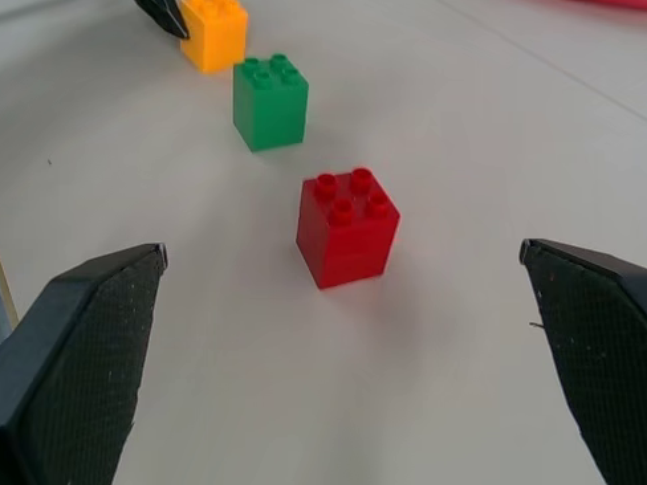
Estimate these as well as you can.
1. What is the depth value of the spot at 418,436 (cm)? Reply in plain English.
Its depth is about 18.7 cm.
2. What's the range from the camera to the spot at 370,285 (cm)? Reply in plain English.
Estimated at 23.1 cm.
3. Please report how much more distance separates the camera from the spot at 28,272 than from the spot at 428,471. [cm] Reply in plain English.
Close to 3.7 cm.
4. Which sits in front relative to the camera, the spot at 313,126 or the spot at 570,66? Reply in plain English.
I'd say the spot at 313,126.
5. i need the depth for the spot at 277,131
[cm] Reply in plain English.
Depth: 28.0 cm.
